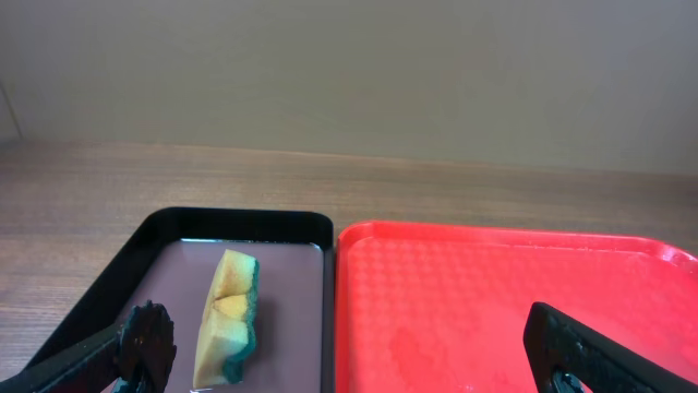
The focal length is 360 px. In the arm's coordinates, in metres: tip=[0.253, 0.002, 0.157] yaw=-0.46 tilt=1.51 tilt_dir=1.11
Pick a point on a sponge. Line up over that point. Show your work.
Sponge: pixel (228, 317)
Spot straight below the gripper: below the picture
Error right in the picture ≈ -0.076 m
Error up in the picture ≈ 0.110 m
Picture right, in the arm's axes = (cos(yaw), sin(yaw)) = (cos(-0.46), sin(-0.46)) = (0.896, -0.444)
Picture up, in the arm's axes = (-sin(yaw), cos(yaw)) = (0.444, 0.896)
Move = error right × picture right + error up × picture up = -0.076 × (0.896, -0.444) + 0.110 × (0.444, 0.896) = (-0.019, 0.132) m
Target = tip + move = (0.253, 0.002) + (-0.019, 0.132) = (0.234, 0.134) m
Length of the move = √((-0.019)² + 0.132²) = 0.133 m
Already lined up (within 0.02 m)? 0.133 ≥ 0.02, so no
